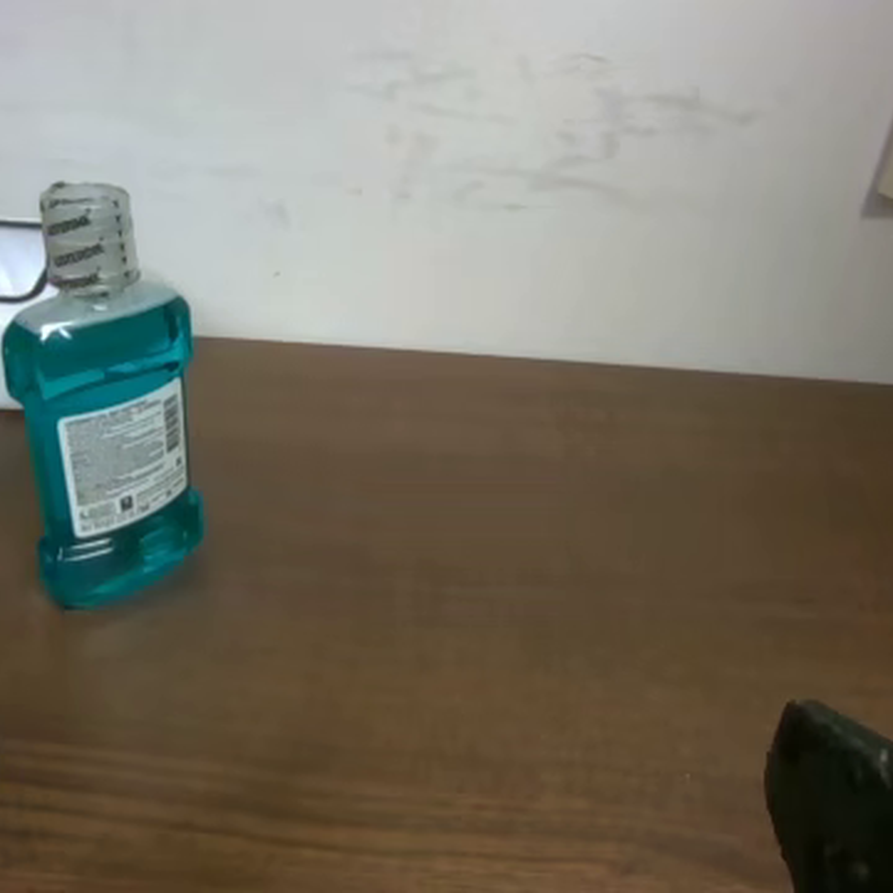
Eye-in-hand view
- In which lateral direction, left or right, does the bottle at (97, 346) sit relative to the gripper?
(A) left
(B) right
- A
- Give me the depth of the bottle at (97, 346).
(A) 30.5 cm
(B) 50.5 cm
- A
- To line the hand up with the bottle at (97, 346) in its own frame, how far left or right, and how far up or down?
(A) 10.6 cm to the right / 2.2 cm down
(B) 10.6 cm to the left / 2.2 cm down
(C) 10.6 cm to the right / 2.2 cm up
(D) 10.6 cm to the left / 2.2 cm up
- B
